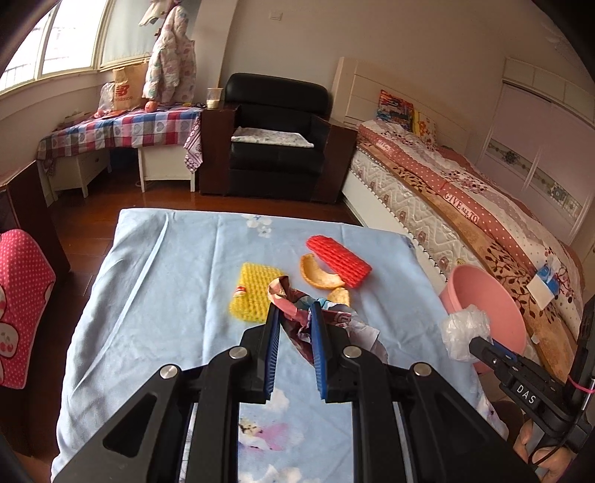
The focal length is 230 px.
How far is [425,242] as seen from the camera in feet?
2.73

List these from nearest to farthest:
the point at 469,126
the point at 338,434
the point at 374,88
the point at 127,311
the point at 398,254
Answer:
1. the point at 338,434
2. the point at 127,311
3. the point at 398,254
4. the point at 374,88
5. the point at 469,126

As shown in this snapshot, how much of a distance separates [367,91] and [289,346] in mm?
2057

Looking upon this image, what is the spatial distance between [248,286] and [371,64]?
2.11 m

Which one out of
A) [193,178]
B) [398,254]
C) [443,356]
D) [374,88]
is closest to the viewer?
[443,356]

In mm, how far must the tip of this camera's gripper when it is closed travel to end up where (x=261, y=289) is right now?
147

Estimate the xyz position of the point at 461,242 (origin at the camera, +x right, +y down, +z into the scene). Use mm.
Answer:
(581, -33, 656)

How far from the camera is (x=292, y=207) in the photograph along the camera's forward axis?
1.43 m

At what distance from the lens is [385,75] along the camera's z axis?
1.45m

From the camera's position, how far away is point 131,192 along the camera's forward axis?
4.071 feet

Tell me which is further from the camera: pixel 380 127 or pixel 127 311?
pixel 380 127

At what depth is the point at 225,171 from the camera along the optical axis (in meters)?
1.25

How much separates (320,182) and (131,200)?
4.089ft

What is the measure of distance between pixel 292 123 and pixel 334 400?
1.78 m

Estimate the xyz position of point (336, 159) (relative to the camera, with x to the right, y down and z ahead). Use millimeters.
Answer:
(253, -578, 1336)

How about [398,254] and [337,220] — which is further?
[337,220]

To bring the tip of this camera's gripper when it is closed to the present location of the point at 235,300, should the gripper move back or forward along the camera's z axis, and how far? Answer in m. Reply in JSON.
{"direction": "forward", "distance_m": 0.121}

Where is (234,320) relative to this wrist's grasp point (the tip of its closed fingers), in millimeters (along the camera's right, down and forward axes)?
(-69, 43, 115)

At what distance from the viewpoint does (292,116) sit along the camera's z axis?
1.51 meters

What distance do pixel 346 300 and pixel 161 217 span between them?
1.006 ft

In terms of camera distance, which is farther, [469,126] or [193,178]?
[469,126]

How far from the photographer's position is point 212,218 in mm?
354

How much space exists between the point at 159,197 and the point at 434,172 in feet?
5.10

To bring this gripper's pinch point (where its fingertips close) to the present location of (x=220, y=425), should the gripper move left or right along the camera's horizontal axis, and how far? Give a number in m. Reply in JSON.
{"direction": "left", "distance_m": 0.019}

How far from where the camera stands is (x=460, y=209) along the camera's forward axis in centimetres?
69.3

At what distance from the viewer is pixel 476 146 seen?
2.11 m

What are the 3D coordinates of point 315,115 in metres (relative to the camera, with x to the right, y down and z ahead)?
(0.143, -1.014, 1.480)
